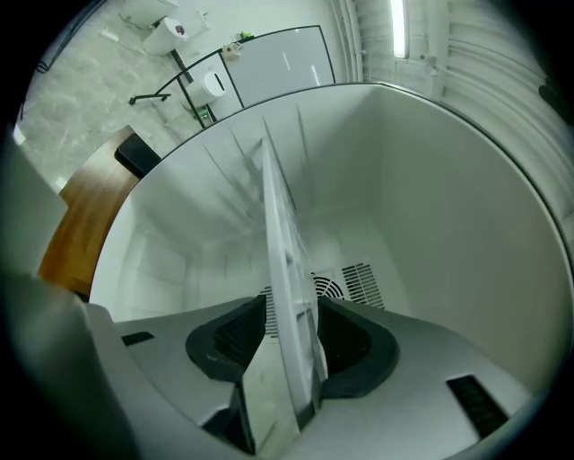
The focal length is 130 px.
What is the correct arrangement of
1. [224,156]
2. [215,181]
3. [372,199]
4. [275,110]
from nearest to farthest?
[275,110], [224,156], [215,181], [372,199]

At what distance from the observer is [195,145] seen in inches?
5.33

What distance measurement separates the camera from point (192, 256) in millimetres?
265

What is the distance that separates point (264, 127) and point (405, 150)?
16.3cm

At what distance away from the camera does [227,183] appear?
186mm

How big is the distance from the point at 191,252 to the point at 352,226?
340 mm

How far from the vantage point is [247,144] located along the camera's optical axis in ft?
0.488

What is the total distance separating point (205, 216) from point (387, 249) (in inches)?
12.71

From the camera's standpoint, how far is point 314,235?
0.813 feet

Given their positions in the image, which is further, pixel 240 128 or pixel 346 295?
pixel 346 295

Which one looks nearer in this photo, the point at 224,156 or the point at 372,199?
the point at 224,156

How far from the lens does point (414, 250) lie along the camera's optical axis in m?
0.136

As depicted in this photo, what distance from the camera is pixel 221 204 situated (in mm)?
213

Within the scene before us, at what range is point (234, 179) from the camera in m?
0.183

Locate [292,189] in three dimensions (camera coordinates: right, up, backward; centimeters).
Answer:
(0.7, 6.6, -21.9)

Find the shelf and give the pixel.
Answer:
(285, 252)

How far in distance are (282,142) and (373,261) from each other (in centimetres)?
22.2

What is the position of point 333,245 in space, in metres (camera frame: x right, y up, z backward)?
(0.078, -0.030, -0.229)
